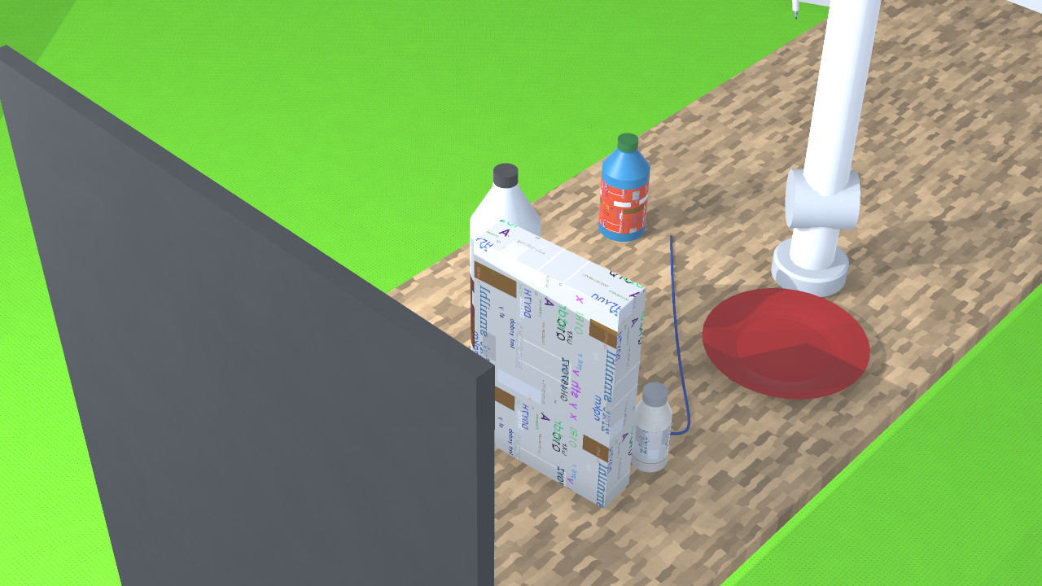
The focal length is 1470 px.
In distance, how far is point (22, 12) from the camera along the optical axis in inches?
175.80

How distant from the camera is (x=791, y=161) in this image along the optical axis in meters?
2.33

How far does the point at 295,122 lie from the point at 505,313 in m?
2.46

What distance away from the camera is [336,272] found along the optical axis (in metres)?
1.18

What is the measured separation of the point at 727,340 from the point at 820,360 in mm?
126

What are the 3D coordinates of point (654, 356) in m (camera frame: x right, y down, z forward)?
(0.178, 0.086, 1.976)

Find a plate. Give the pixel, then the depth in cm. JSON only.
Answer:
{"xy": [785, 343], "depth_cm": 199.4}

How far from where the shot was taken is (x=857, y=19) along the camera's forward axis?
182.3cm

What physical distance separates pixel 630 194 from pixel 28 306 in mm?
1851

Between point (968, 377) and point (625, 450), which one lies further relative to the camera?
point (968, 377)

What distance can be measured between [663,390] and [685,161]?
0.66m

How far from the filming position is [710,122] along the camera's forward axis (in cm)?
241.6

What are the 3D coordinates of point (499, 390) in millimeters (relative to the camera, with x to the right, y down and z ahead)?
(-26, 117, 1775)

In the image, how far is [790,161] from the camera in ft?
7.65

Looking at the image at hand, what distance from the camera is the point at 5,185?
148.87 inches

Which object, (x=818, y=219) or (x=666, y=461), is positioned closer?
(x=666, y=461)

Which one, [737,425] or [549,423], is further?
[737,425]

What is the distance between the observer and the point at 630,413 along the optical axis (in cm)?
170.9
